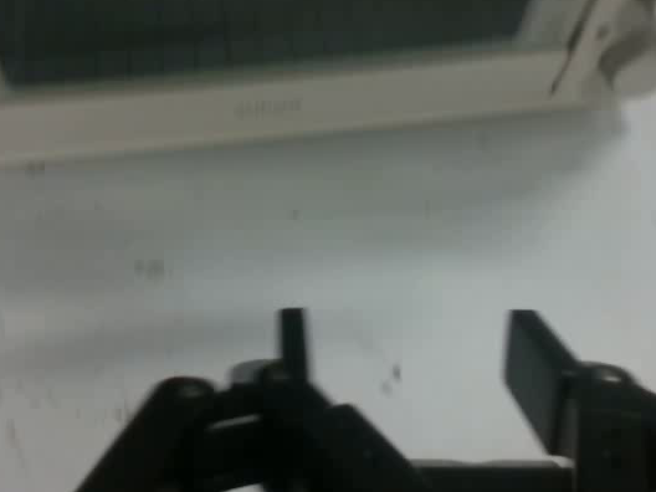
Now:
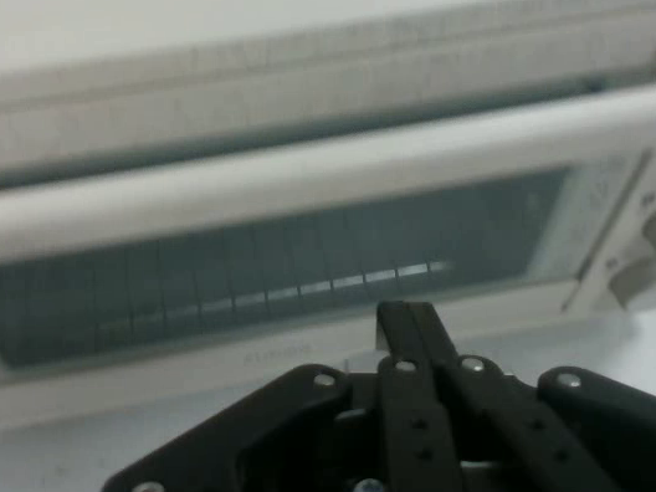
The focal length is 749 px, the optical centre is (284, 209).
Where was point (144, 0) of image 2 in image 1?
out of view
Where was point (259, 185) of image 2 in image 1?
out of view
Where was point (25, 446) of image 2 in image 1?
[25, 194]
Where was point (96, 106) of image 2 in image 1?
out of view
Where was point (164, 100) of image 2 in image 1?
out of view
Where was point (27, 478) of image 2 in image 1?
[27, 220]
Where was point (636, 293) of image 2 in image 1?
[625, 66]
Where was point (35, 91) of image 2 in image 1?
out of view
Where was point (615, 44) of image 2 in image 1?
out of view
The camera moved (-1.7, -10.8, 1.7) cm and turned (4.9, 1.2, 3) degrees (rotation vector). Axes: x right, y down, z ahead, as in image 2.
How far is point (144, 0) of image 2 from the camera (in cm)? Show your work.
Match in image 1: out of view, so can't triangulate
Depth by eye ≈ 29.7 cm
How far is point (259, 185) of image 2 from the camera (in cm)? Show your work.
Match in image 1: out of view, so can't triangulate
Depth by eye ≈ 28.8 cm
